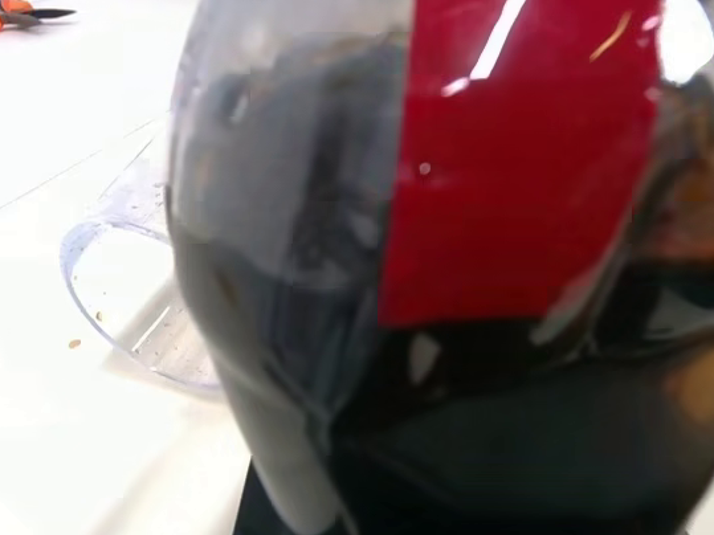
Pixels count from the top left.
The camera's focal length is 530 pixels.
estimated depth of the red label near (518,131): 3.6 inches.
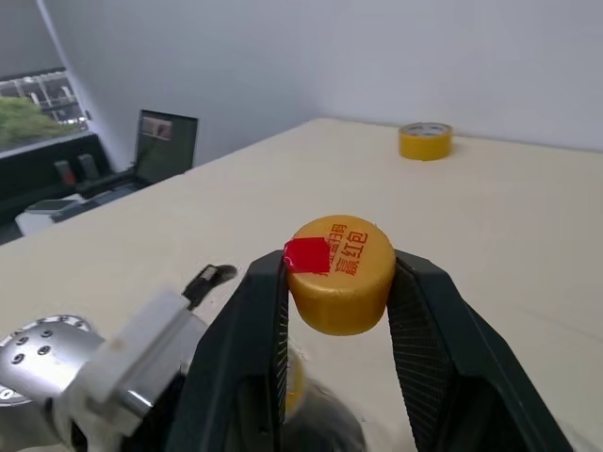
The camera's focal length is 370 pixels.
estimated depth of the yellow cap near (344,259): 3.6 inches.
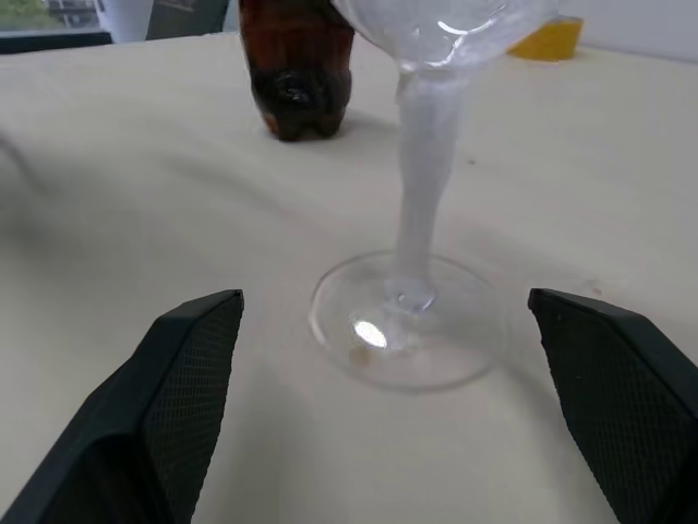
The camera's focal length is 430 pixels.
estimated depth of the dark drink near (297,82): 10.9 inches.
